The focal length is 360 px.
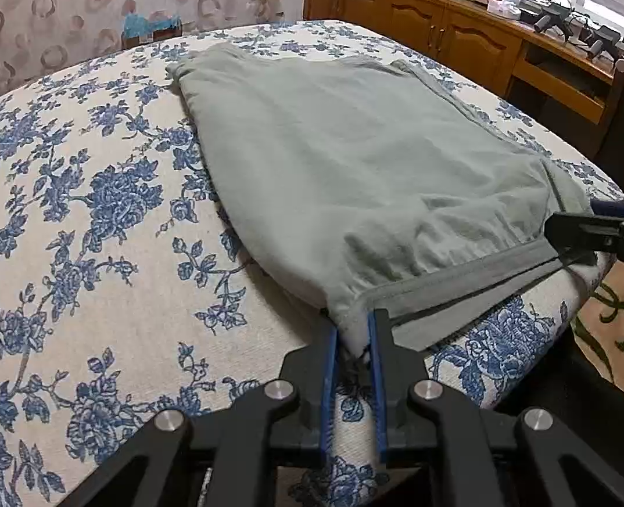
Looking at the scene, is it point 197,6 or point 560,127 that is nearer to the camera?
point 560,127

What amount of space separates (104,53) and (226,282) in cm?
211.9

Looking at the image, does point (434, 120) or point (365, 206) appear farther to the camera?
point (434, 120)

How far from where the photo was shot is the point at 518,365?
125 millimetres

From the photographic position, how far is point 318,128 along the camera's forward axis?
8.41 inches

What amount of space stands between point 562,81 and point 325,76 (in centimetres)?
112.1

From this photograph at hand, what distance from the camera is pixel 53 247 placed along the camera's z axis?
15.0 centimetres

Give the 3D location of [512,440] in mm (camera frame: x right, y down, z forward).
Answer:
(42, 42, 61)

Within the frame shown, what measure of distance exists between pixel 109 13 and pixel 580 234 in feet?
7.163

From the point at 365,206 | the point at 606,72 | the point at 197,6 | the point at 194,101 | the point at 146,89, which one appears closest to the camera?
the point at 365,206

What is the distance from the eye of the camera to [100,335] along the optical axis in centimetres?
12.4

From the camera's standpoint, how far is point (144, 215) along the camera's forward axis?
6.63 inches

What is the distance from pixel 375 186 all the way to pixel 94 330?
147mm

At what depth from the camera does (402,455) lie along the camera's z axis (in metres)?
0.064

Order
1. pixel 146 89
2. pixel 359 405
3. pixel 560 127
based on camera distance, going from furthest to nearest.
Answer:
pixel 560 127 > pixel 146 89 > pixel 359 405

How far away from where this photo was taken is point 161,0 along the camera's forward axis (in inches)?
58.49

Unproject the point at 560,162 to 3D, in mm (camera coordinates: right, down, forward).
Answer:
(206, -74, 239)

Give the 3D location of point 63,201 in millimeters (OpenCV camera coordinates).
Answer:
(-147, -27, 171)

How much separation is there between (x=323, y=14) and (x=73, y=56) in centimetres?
151.9

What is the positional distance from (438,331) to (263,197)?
0.097 meters

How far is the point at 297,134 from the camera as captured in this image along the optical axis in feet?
0.661

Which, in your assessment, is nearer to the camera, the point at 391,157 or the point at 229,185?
the point at 229,185

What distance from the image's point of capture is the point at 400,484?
9.7 centimetres
